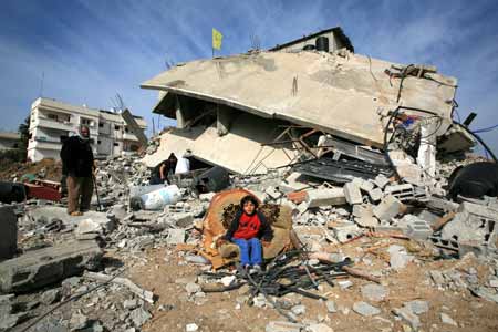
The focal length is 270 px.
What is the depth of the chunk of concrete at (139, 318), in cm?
253.6
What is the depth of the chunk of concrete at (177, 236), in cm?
458.4
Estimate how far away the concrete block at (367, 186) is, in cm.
560.7
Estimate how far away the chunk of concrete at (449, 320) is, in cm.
246.3
